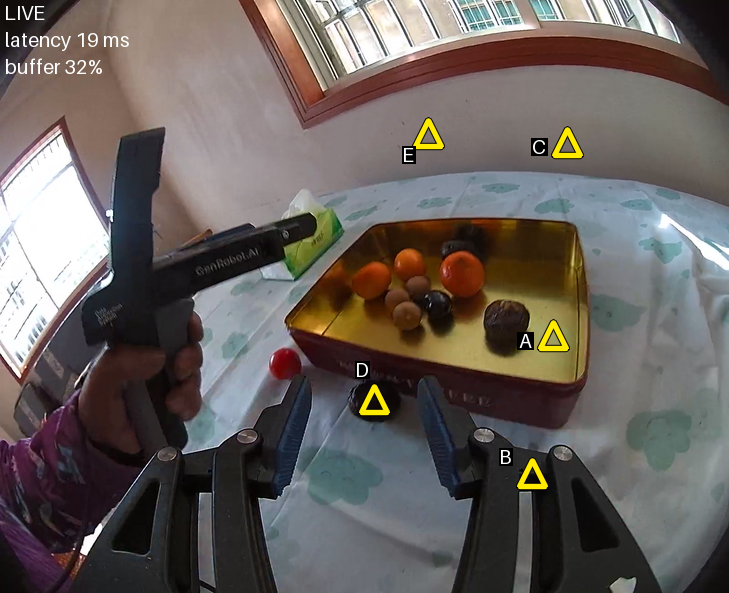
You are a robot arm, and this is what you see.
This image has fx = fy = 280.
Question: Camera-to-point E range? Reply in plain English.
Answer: 0.60m, roughly.

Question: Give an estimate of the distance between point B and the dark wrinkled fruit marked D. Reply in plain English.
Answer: Roughly 0.13m in a straight line.

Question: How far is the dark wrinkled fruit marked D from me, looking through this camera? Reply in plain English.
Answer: It's 0.18m away.

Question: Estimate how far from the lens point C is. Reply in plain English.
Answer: Its depth is about 0.39m.

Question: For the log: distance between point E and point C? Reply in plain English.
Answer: Somewhere around 0.35m.

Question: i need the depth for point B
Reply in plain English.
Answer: That's 0.06m.

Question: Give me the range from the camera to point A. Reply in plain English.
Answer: 0.18m or so.

